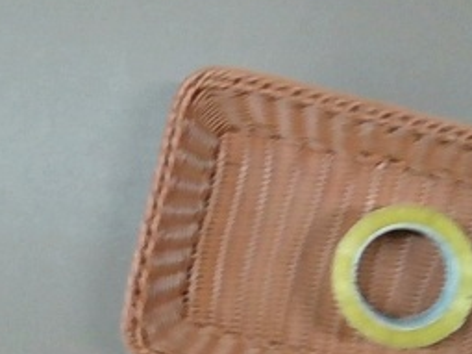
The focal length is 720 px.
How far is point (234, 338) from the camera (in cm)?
62.2
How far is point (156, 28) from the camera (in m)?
0.626
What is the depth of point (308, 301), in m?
0.620
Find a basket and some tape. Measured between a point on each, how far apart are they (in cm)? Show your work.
Basket: at (273, 164), depth ≈ 62.0 cm
Tape: at (417, 330), depth ≈ 58.1 cm
Offset across the image ≈ 18.1 cm
Depth offset = 62.0 - 58.1 = 3.9 cm
Total distance = sqrt(offset across the image^2 + depth offset^2) = sqrt(18.1^2 + 3.9^2) = 18.5 cm
